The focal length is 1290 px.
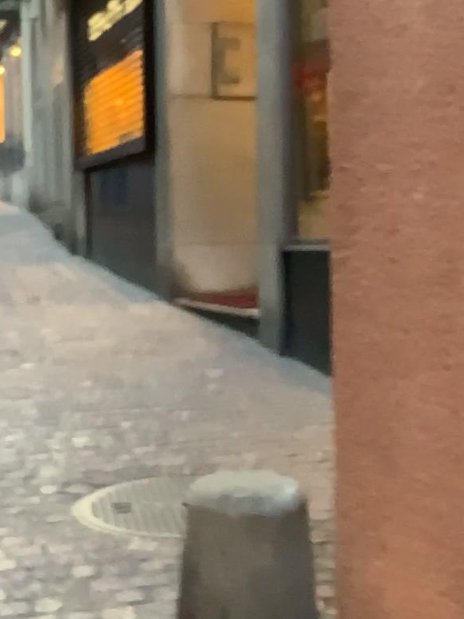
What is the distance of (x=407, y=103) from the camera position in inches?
94.0

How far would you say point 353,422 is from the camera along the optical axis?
253 centimetres

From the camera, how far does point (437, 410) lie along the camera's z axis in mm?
2359

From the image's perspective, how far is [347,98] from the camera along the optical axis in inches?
101

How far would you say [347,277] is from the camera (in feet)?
8.22

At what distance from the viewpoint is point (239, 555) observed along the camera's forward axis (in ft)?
9.08
